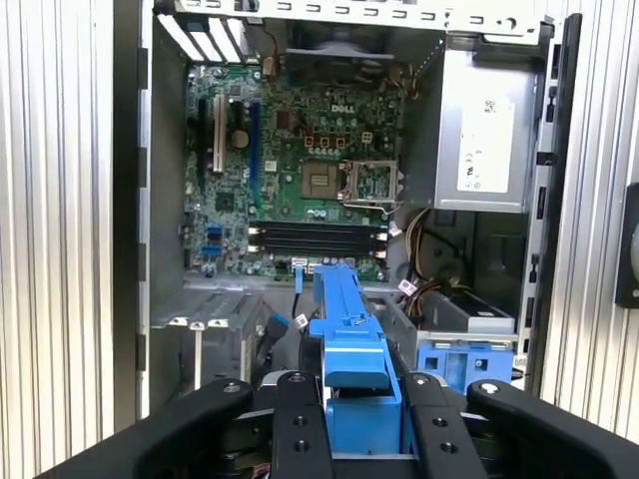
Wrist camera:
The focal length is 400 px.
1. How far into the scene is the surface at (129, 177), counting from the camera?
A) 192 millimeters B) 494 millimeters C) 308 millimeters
C
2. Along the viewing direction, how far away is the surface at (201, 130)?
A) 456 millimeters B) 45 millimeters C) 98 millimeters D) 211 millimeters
A
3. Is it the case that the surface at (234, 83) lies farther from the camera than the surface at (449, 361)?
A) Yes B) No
A
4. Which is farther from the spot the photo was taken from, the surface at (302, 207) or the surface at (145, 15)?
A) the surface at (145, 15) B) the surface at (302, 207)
B
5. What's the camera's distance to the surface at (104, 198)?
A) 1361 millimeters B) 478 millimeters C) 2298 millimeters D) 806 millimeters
B
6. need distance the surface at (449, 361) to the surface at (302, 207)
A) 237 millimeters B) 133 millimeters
A
